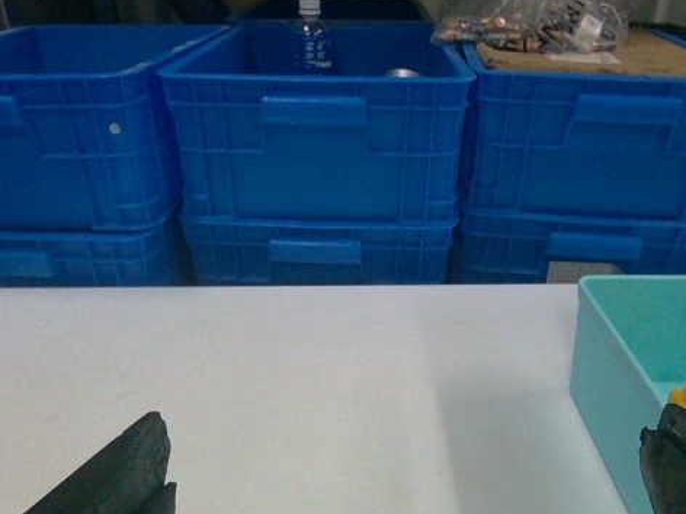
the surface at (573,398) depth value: 459 mm.
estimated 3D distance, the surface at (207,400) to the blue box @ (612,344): 306 mm.
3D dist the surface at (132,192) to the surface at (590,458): 479 mm.
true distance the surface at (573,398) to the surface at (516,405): 48 mm.
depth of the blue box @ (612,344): 371 mm.
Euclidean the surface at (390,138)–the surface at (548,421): 314 mm.
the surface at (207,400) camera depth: 471 mm.
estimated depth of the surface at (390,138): 599 mm.
